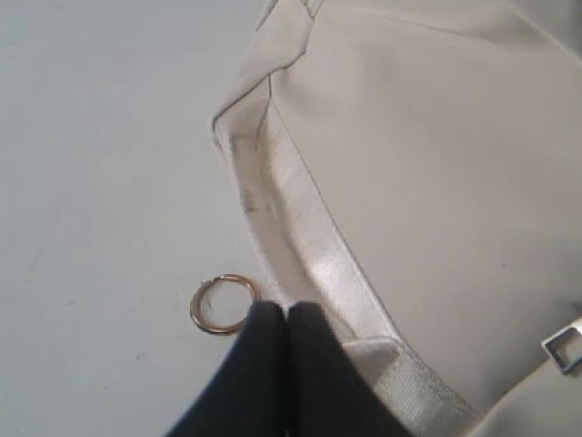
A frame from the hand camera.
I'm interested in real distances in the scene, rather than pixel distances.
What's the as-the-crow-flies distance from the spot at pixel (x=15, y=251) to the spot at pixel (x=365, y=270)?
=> Approx. 0.18m
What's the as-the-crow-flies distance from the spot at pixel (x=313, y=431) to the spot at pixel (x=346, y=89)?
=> Approx. 0.19m
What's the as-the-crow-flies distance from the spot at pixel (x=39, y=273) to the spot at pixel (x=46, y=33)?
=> Approx. 0.22m
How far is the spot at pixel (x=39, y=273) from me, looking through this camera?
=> Approx. 0.30m
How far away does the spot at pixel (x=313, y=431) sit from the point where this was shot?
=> Approx. 0.08m
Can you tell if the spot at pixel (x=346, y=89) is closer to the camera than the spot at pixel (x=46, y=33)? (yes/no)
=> Yes
